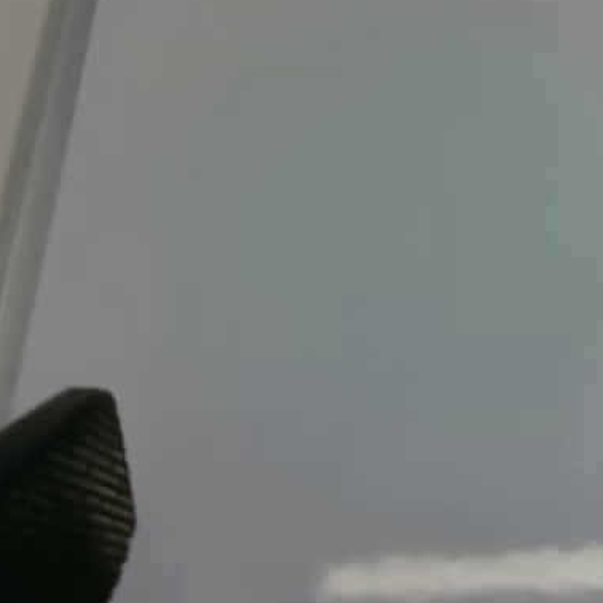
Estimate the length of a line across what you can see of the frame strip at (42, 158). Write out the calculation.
Real size ≈ 2.3 cm
Edges: (13, 151), (63, 163)
Size in pixels = √((63 − 13)² + (163 − 151)²) = 51 px
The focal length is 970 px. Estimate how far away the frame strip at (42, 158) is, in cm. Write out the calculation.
Depth = focal length × real size ÷ size in pixels = 970 × 2.3 ÷ 51 = 43.7 cm
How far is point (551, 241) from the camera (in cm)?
40.4
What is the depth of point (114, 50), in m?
0.45
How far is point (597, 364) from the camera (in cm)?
38.4
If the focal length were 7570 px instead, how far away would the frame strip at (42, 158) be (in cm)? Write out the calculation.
Depth = focal length × real size ÷ size in pixels = 7570 × 2.3 ÷ 51 = 341.4 cm
